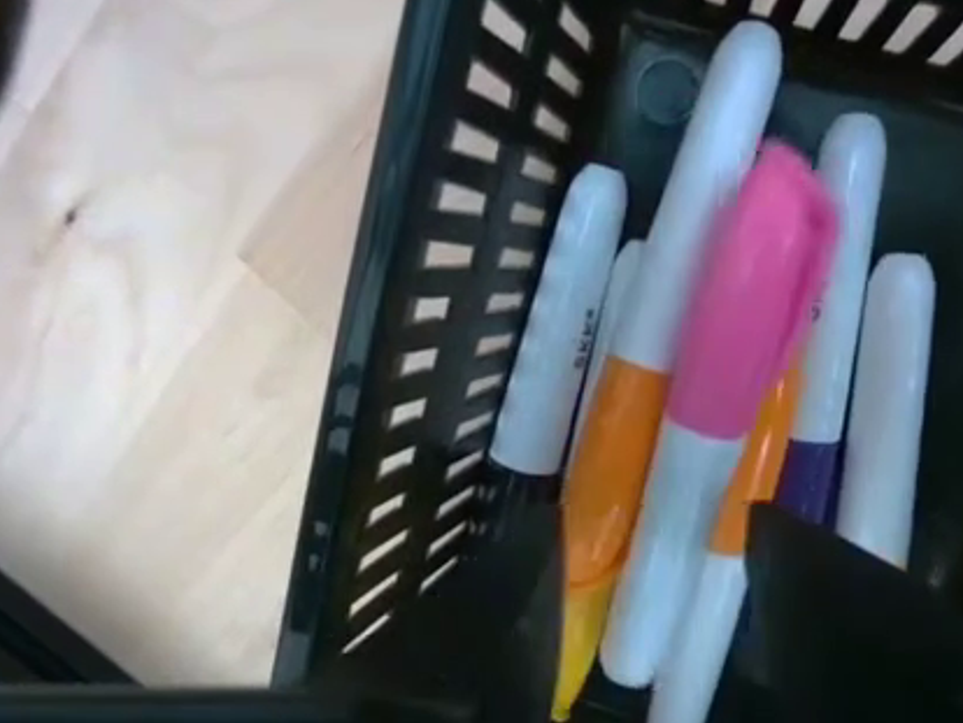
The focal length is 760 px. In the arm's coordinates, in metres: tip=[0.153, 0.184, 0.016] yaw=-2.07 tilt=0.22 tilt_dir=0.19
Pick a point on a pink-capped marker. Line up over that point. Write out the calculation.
Pink-capped marker: pixel (740, 333)
Spot straight below the gripper: (666, 520)
Offset right in the picture ≈ 0.011 m
Offset up in the picture ≈ 0.031 m
Picture right, in the arm's axes = (cos(yaw), sin(yaw)) = (cos(-2.07), sin(-2.07)) = (-0.479, -0.878)
Picture up, in the arm's axes = (-sin(yaw), cos(yaw)) = (0.878, -0.479)
Move = offset right · picture right + offset up · picture up = 0.011 · (-0.479, -0.878) + 0.031 · (0.878, -0.479) = (0.022, -0.025) m
New position = tip + move = (0.153, 0.184) + (0.022, -0.025) = (0.175, 0.159) m
Length of the move = √(0.022² + (-0.025)²) = 0.033 m
Already lined up (within 0.02 m)? 0.033 ≥ 0.02, so no
